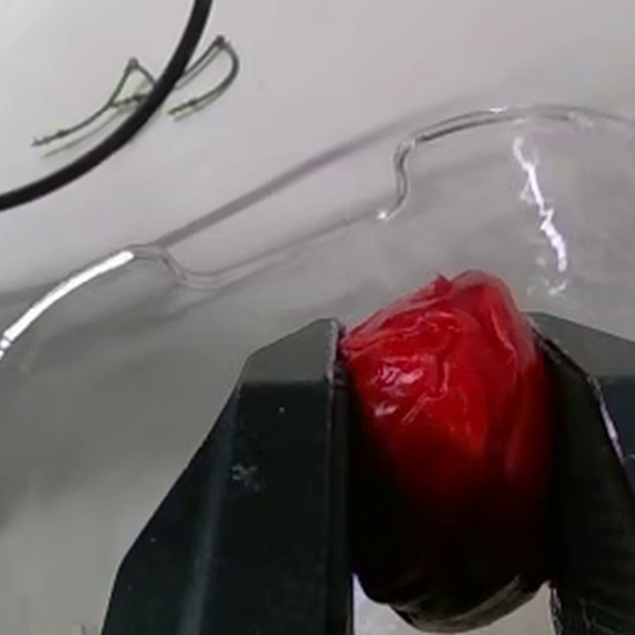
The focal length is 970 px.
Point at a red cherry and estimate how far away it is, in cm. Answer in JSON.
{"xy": [450, 441], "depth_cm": 7.8}
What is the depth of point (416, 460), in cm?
7.8
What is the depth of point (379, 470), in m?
0.080
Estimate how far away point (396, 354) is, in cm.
8.2
